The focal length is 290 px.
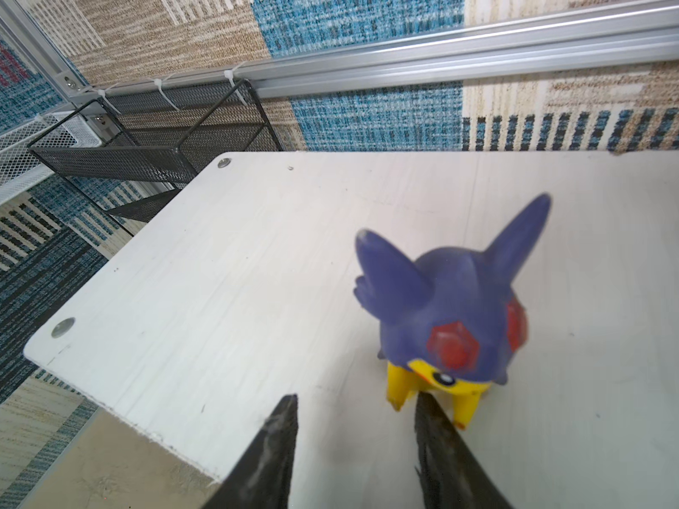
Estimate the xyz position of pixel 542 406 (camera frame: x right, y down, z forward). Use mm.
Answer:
(67, 47, 91)

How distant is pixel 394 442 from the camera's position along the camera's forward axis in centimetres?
9.8

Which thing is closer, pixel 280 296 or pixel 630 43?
pixel 280 296

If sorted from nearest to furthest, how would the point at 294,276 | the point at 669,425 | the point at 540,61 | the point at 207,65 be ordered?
the point at 669,425, the point at 294,276, the point at 540,61, the point at 207,65

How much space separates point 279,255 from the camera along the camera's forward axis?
17.4 centimetres

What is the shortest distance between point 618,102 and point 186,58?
48.4 cm

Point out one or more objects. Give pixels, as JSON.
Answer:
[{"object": "purple hood", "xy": [447, 317]}]

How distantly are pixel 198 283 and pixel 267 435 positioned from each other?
12.4 centimetres

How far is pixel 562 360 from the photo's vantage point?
0.097 meters

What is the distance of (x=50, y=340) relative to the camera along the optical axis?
0.599 ft

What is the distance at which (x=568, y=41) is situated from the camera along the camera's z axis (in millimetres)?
194

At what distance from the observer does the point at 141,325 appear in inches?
6.66

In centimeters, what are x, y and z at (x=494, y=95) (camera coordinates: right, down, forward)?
(15.2, -14.5, 26.8)

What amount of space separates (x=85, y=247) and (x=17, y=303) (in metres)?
0.124

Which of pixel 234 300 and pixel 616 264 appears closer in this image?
pixel 616 264

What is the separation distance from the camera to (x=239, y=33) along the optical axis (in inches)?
13.04

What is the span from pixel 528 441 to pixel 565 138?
295 mm

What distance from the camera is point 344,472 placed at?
97 mm
